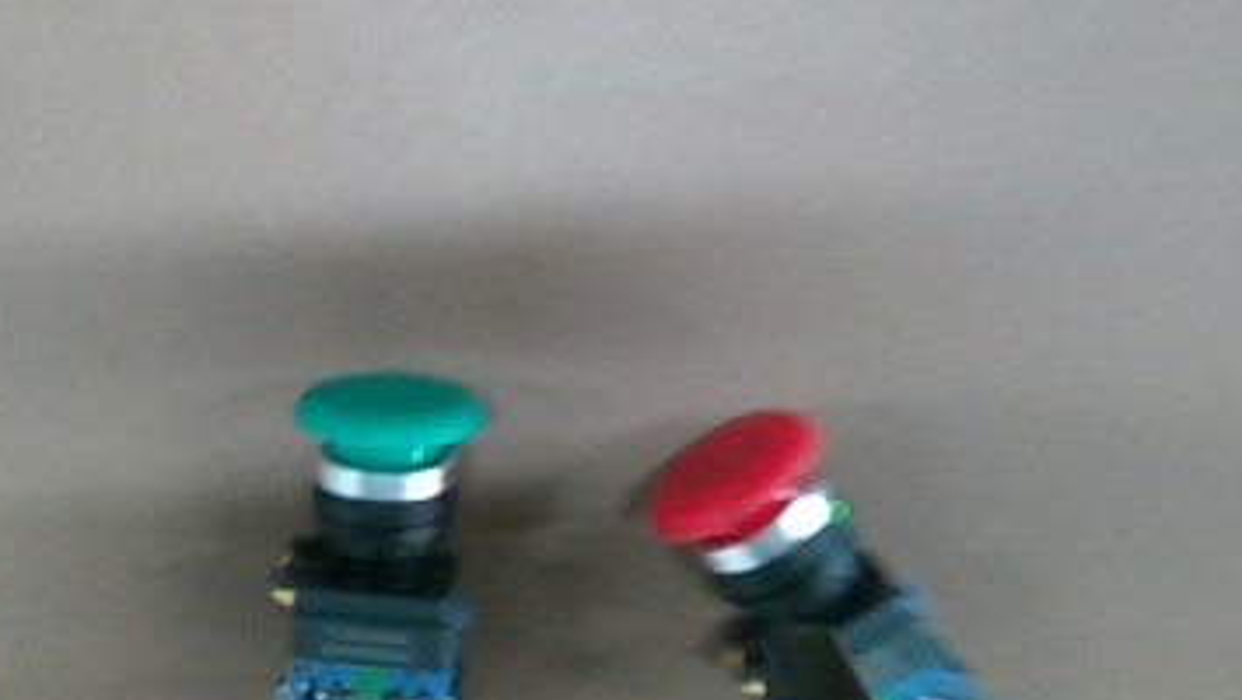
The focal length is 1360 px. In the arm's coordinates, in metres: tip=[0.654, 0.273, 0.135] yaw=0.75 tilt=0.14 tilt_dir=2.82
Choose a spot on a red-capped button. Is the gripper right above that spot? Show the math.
Red-capped button: at (746, 470)
Going straight down, the gripper lands at: (449, 464)
Error right in the picture ≈ 0.060 m
Error up in the picture ≈ 0.000 m
Picture right, in the arm's axes = (cos(yaw), sin(yaw)) = (cos(0.75), sin(0.75)) = (0.732, 0.682)
Picture up, in the arm's axes = (-sin(yaw), cos(yaw)) = (-0.682, 0.732)
Move = error right · picture right + error up · picture up = 0.060 · (0.732, 0.682) + 0.000 · (-0.682, 0.732) = (0.044, 0.041) m
Target = tip + move = (0.654, 0.273) + (0.044, 0.041) = (0.698, 0.314) m
Distance to move = √(0.044² + 0.041²) = 0.060 m
Lined up (within 0.02 m)? 0.060 ≥ 0.02, so no
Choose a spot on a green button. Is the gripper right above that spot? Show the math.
Green button: at (386, 425)
Going straight down, the gripper lands at: (449, 464)
Error right in the picture ≈ -0.012 m
Error up in the picture ≈ 0.009 m
Picture right, in the arm's axes = (cos(yaw), sin(yaw)) = (cos(0.75), sin(0.75)) = (0.732, 0.682)
Picture up, in the arm's axes = (-sin(yaw), cos(yaw)) = (-0.682, 0.732)
Move = error right · picture right + error up · picture up = -0.012 · (0.732, 0.682) + 0.009 · (-0.682, 0.732) = (-0.015, -0.002) m
Target = tip + move = (0.654, 0.273) + (-0.015, -0.002) = (0.639, 0.271) m
Distance to move = √((-0.015)² + (-0.002)²) = 0.015 m
Lined up (within 0.02 m)? 0.015 < 0.02, so yes
